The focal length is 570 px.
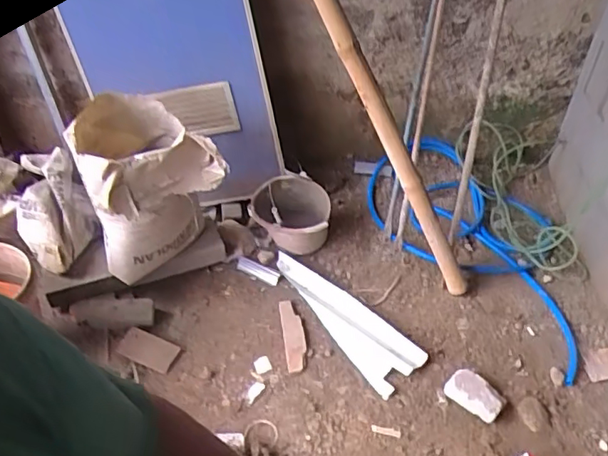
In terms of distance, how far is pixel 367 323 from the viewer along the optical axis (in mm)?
1704

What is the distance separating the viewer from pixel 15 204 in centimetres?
177.9

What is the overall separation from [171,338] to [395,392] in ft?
2.285

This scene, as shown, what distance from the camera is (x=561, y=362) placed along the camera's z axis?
1.603 meters

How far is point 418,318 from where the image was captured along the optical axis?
172.9 cm

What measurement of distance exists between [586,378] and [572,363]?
5.8 centimetres

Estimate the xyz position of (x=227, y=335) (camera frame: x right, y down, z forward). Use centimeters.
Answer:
(-23.6, 33.4, 175.3)

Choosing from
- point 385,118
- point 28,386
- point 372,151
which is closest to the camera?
point 28,386

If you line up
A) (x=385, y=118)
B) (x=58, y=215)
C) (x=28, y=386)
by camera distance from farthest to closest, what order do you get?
(x=58, y=215) → (x=385, y=118) → (x=28, y=386)

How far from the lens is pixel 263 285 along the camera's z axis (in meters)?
1.889

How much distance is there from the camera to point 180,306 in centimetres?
180.9

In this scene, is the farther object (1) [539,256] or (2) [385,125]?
(1) [539,256]

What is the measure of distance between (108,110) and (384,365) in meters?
1.059

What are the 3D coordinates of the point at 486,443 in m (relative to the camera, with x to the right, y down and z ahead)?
(0.461, 0.545, 1.435)

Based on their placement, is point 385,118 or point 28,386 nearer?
point 28,386

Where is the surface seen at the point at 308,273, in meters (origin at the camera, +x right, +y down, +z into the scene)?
(0.016, 0.149, 1.868)

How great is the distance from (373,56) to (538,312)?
1.008 metres

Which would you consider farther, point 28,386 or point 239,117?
point 239,117

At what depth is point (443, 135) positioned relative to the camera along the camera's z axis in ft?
6.790

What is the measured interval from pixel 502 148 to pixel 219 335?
1.214 meters

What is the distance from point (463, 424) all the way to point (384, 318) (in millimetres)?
384

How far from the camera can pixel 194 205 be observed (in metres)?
1.706

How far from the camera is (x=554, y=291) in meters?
1.826
